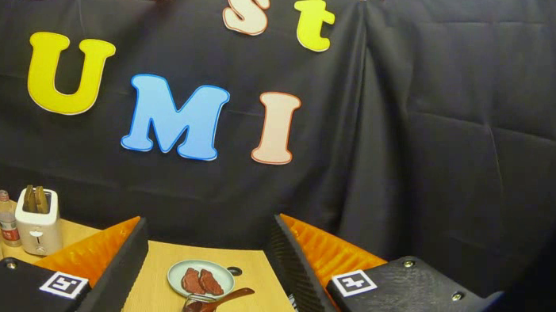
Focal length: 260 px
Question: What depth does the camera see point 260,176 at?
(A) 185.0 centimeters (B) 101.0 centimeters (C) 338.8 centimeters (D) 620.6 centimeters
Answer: (B) 101.0 centimeters

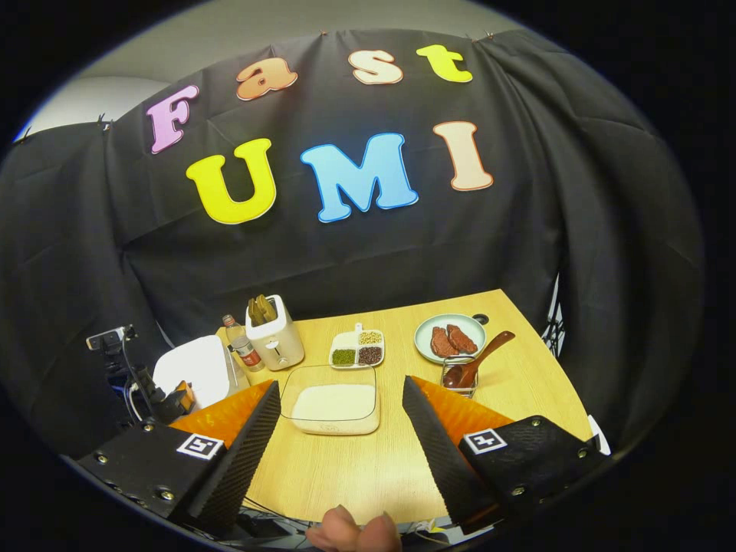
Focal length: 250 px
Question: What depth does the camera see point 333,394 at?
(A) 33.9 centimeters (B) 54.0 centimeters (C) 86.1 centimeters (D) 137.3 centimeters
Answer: (B) 54.0 centimeters

